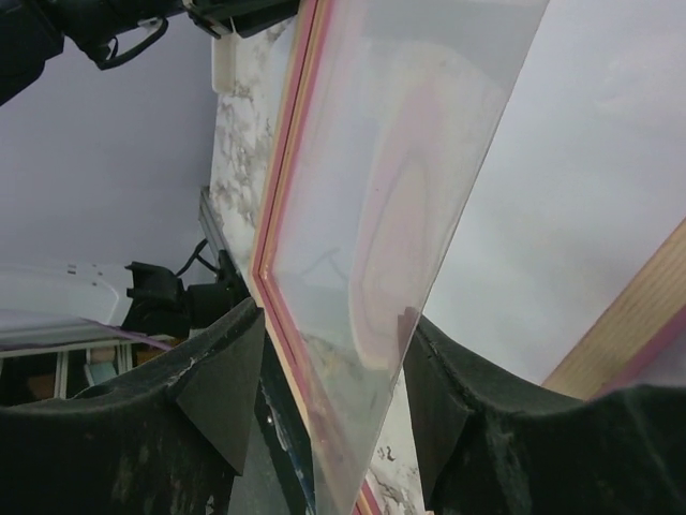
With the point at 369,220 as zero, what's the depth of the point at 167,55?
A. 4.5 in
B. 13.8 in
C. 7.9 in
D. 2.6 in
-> B
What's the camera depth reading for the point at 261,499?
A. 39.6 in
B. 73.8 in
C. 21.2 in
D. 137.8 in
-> C
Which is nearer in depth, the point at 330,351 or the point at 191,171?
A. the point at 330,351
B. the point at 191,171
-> A
